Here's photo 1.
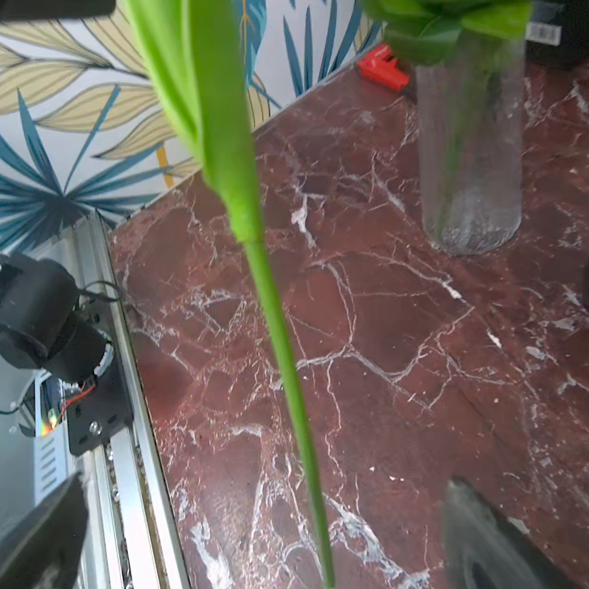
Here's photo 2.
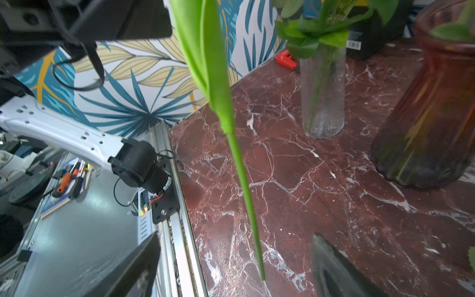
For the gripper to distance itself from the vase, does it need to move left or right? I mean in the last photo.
left
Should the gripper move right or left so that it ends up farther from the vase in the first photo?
left
